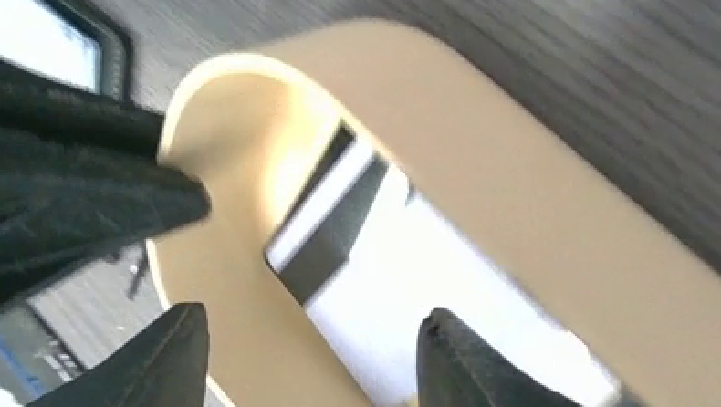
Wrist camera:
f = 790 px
**Question:** is the spot at column 258, row 90 more distant from the lens than the spot at column 126, row 83
(Y/N)
**Answer:** N

**Question:** Along the viewing direction, how far away is the spot at column 665, row 267?
**Answer:** About 13.9cm

**Question:** camera to the spot at column 683, row 103 longer than camera to the spot at column 535, row 367? (Y/N)
**Answer:** N

**Question:** How far away does the spot at column 586, row 252 sit from the point where this was shot?
**Answer:** About 13.4cm

**Question:** How far from the camera would you say the spot at column 720, row 172 is?
**Answer:** About 14.2cm

**Question:** Quick check: how far is the spot at column 126, row 83 from the spot at column 683, row 103?
**Answer:** About 17.2cm

**Question:** what is distance between the spot at column 258, row 90 and the spot at column 665, row 267
**Answer:** About 9.0cm

